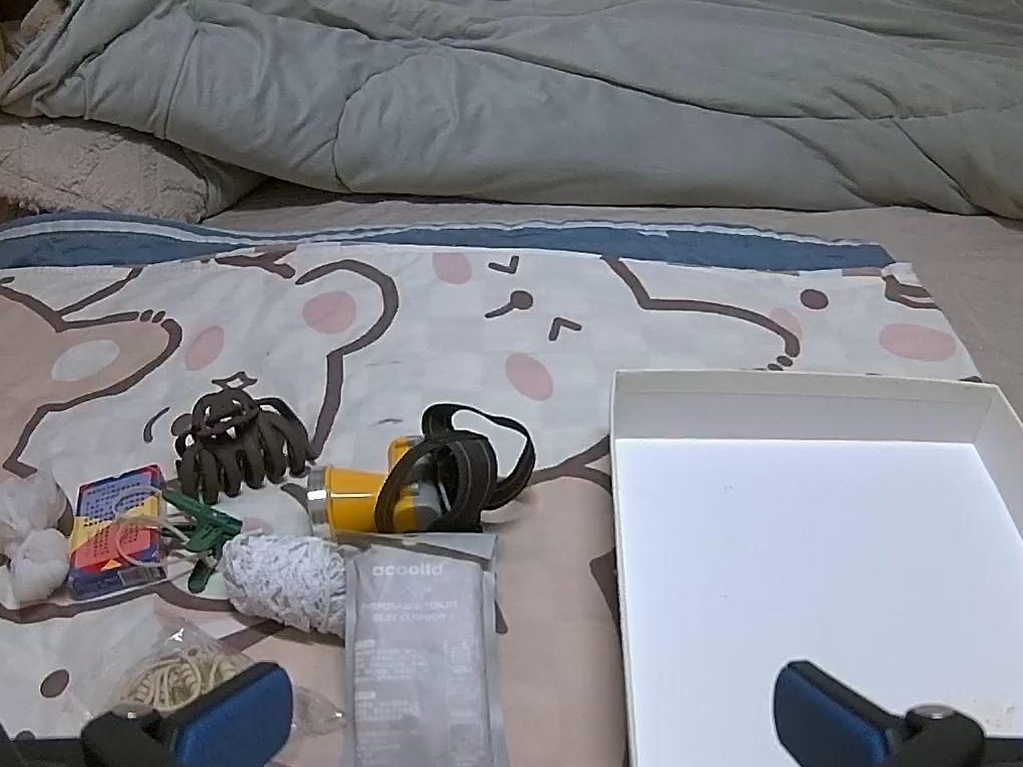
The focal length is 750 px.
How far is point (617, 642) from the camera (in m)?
0.361
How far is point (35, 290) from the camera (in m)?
0.570
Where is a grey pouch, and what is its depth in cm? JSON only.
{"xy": [424, 763], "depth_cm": 29.3}
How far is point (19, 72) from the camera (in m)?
0.530
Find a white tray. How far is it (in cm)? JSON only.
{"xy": [884, 531], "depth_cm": 40.6}
